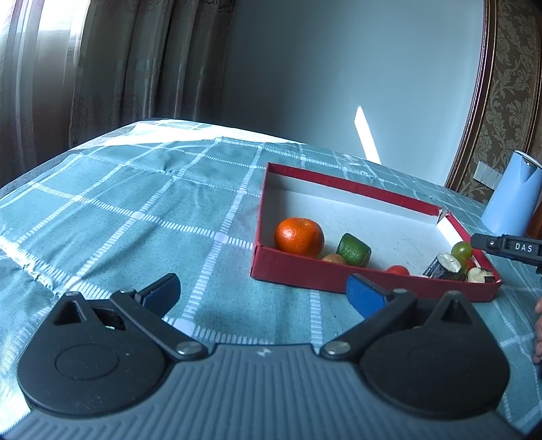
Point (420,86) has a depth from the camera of 34.3 inches.
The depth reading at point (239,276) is 7.8 inches.
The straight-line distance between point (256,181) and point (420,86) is 40.6 inches.
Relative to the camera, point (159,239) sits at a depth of 8.3 inches.
